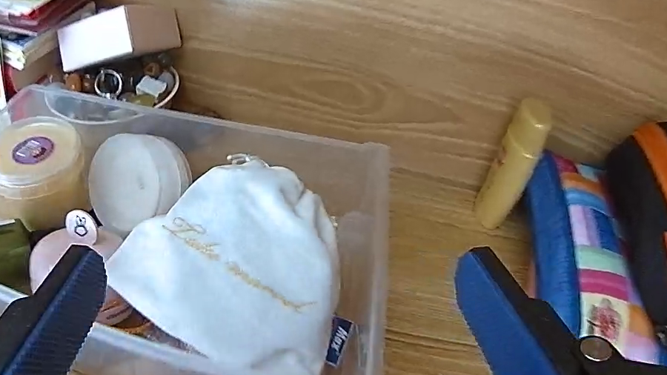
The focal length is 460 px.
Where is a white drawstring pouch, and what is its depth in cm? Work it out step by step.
Pixel: (238, 270)
Opposite edges: (172, 207), (330, 332)
Span in the image = √((330 − 172)² + (332 − 207)²) = 201 px
Physical span ≈ 9.0 cm
Distance = focal length × physical span ÷ span in the image = 460 × 9.0 ÷ 201 = 20.6 cm
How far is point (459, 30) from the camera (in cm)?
30.4
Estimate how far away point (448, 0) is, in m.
0.30
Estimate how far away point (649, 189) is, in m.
0.21
